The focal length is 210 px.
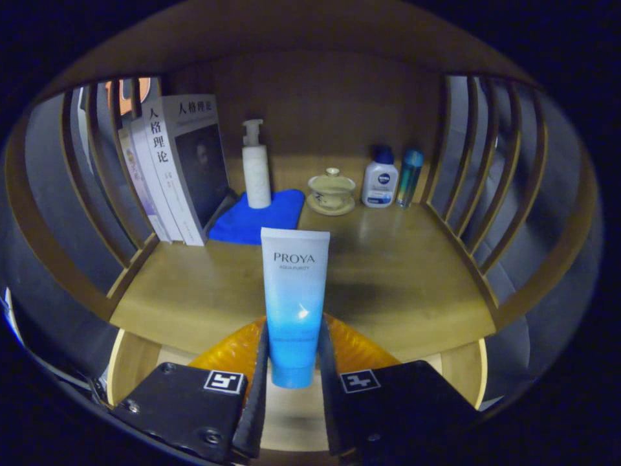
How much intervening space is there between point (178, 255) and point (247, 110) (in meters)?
0.29

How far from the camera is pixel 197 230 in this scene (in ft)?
0.91

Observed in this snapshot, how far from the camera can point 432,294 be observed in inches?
8.61

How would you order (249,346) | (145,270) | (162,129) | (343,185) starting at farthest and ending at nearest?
1. (343,185)
2. (145,270)
3. (162,129)
4. (249,346)

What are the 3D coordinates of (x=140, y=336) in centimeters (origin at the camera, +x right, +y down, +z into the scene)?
(-19.9, 14.1, 15.1)

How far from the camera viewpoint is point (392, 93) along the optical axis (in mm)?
253

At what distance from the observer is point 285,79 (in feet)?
0.79

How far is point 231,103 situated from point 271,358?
0.39 metres

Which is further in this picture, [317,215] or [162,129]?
[317,215]

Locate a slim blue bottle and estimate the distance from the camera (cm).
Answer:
(410,176), 34.6 cm

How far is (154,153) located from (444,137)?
1.542ft

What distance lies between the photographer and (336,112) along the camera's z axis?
287 millimetres

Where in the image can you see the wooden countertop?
[395,285]

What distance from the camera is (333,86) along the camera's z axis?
25.2 cm

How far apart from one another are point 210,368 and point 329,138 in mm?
375

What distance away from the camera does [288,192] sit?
0.40 metres

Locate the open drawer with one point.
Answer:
[292,414]

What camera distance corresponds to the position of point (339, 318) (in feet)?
0.66

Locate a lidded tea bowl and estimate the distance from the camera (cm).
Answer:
[332, 191], 33.0 cm

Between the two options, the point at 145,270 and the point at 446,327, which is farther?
the point at 145,270

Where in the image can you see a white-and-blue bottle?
(380, 181)

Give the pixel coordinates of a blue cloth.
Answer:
[256,217]

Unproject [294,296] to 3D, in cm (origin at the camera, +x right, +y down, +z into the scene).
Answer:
(-0.9, 4.2, 11.5)
